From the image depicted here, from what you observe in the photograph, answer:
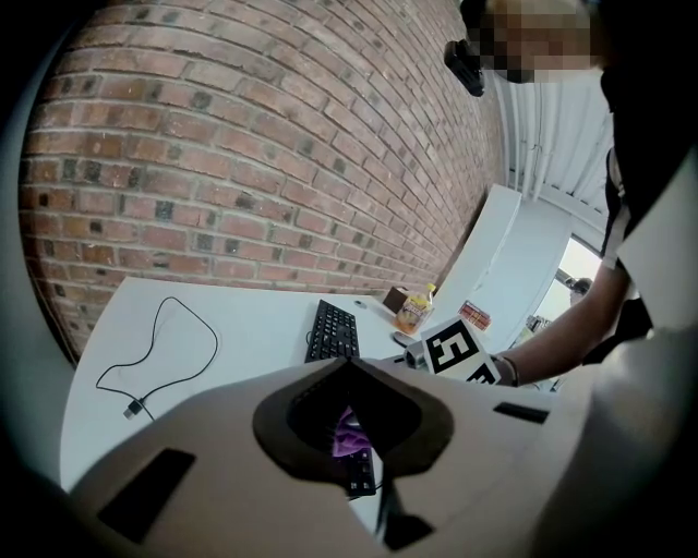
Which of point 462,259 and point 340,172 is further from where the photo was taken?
point 462,259

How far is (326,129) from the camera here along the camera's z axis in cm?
32.7

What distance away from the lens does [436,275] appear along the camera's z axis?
4.340ft

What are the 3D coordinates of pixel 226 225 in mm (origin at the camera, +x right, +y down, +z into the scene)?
(-284, -125, 323)

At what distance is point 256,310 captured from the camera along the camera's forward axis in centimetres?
37.4

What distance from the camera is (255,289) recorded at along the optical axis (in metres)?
0.446

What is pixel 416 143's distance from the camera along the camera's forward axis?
49.3cm

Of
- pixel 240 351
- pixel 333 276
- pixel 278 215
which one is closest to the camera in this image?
pixel 240 351

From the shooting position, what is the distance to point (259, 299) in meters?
0.416

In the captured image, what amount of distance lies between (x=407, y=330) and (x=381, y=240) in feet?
1.238

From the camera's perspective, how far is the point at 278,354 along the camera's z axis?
294 mm

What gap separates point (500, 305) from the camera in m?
1.626

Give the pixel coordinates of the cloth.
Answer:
(349, 436)

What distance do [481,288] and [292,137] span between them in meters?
2.442

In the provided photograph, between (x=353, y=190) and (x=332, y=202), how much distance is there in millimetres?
83

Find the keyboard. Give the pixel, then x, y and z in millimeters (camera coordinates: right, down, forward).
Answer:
(332, 330), at (-40, 130, 396)

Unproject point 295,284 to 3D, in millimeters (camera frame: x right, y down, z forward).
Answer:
(-177, 22, 532)

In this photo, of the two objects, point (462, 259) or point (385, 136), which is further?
point (462, 259)

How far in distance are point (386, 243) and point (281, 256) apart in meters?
0.447
